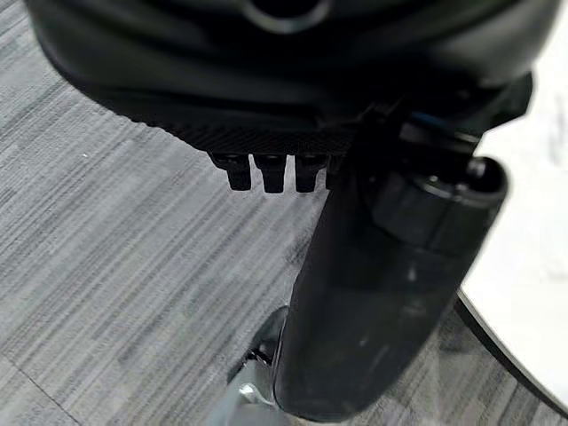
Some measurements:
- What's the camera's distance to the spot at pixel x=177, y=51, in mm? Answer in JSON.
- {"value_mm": 47}
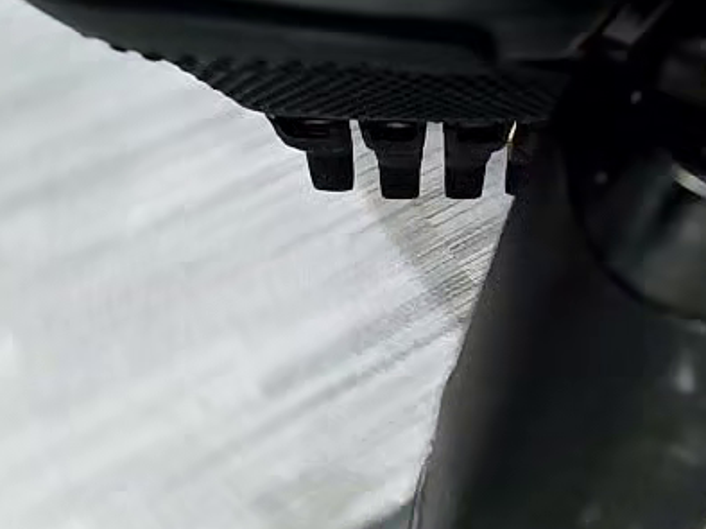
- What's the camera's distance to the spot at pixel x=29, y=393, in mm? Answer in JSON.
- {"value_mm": 705}
